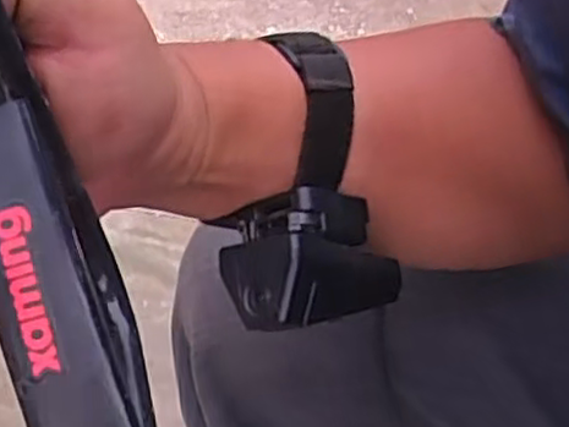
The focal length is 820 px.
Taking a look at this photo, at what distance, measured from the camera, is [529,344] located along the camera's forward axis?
426mm

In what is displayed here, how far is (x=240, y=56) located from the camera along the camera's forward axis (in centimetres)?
29.2

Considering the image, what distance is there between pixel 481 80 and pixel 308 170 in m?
0.08

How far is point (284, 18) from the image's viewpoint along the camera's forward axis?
5.283ft

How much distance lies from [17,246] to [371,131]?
0.15 m

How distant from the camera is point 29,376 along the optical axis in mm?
208

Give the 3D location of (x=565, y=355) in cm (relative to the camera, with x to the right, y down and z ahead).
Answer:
(12.3, 6.3, 42.7)

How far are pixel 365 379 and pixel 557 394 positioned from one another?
0.08m

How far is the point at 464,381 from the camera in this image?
426 mm

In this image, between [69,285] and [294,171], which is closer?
[69,285]

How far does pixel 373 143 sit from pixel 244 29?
50.85 inches

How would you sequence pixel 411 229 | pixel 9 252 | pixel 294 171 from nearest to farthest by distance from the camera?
pixel 9 252 < pixel 294 171 < pixel 411 229

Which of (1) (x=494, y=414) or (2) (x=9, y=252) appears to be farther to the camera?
(1) (x=494, y=414)

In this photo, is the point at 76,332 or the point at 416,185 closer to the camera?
the point at 76,332

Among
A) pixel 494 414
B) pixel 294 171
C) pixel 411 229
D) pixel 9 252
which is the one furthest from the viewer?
pixel 494 414

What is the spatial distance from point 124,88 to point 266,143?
7.3 cm

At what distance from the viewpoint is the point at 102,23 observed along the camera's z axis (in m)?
0.22

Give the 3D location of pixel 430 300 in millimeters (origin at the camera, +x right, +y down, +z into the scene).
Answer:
(66, 40, 427)

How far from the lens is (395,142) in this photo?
1.045ft

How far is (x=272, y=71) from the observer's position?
0.29 meters

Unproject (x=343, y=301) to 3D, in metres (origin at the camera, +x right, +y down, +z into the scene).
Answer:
(0.018, 0.030, 0.302)

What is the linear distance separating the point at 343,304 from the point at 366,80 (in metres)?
0.08

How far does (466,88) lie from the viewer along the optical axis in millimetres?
333
